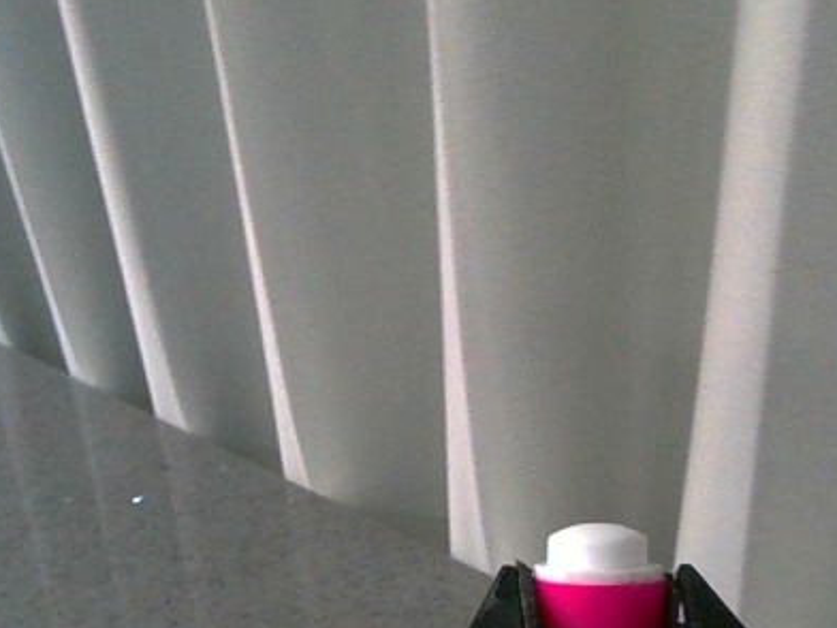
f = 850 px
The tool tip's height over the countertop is 24.0 cm.
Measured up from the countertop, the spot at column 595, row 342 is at 14.1 cm.
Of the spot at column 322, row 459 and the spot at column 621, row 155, the spot at column 322, row 459 is lower.
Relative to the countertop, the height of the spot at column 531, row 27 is 28.5 cm.
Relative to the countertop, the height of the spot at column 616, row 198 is 21.2 cm.
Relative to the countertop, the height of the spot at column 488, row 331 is 15.4 cm.
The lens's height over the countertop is 30.7 cm.
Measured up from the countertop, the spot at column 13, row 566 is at 0.0 cm.
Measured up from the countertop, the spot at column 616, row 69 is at 26.7 cm.
